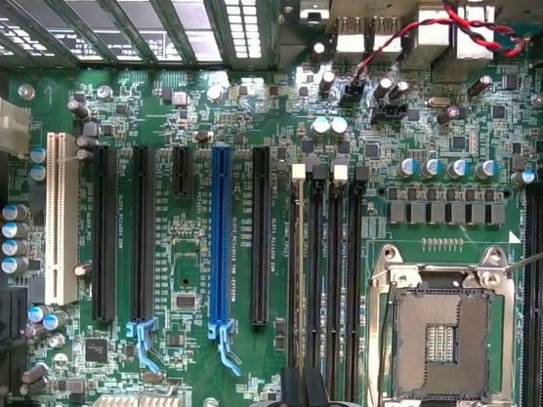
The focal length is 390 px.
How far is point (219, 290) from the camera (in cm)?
19.8
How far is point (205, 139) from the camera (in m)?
0.203
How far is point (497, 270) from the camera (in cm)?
20.1
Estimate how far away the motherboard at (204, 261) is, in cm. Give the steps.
Actual span ~ 27.8 cm
Edge pixels: (4, 269), (537, 250)
Span in pixels = sqrt((537 - 4)**2 + (269 - 250)**2) = 533 px
Distance from the camera = focal length * actual span / span in pixels = 390 * 27.8 / 533 = 20.3 cm
